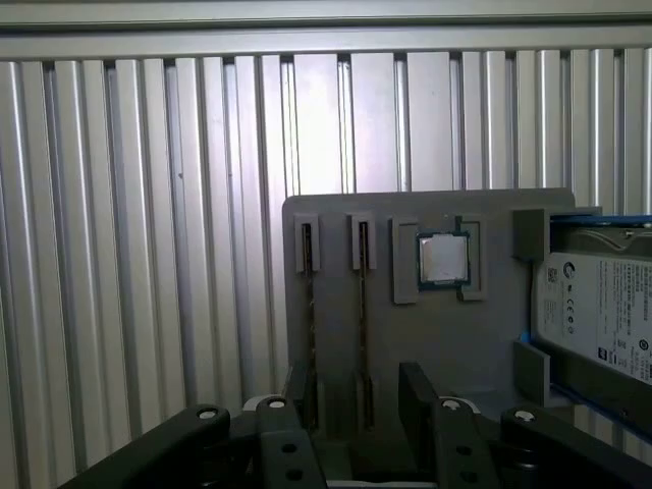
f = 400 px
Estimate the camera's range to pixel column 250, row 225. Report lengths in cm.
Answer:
28.0 cm.
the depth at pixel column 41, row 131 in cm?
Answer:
27.0 cm.
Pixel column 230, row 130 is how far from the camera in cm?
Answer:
27.6 cm.
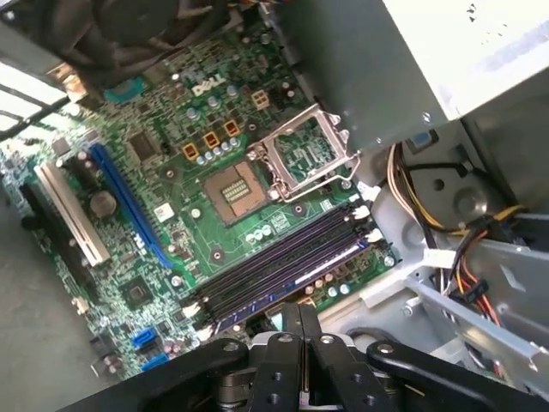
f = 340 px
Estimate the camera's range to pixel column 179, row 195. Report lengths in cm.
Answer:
26.9 cm.
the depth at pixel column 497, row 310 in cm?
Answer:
26.4 cm.
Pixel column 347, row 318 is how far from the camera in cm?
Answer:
29.2 cm.
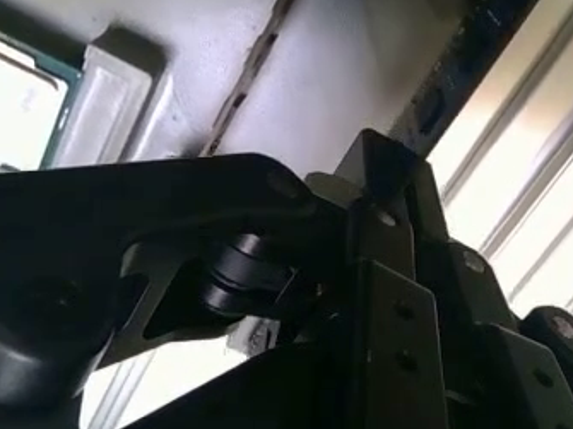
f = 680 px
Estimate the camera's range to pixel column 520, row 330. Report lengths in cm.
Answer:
11.1 cm.
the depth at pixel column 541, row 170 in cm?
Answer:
19.1 cm.
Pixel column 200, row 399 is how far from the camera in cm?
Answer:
7.6 cm.
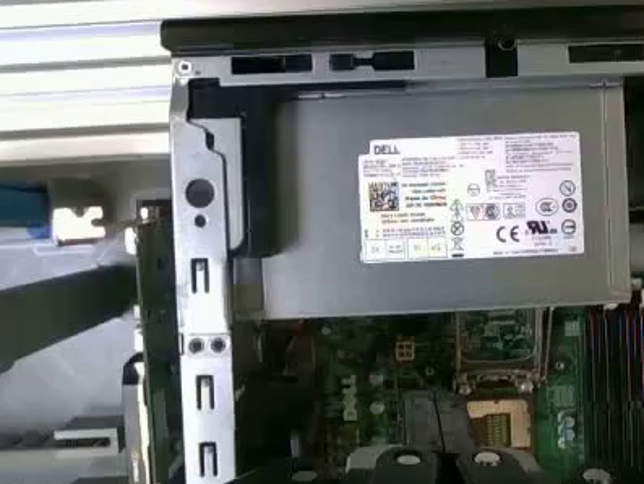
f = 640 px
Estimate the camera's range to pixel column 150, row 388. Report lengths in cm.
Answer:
31.4 cm.
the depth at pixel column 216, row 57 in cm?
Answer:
21.4 cm.
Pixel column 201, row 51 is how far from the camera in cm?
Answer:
21.4 cm.
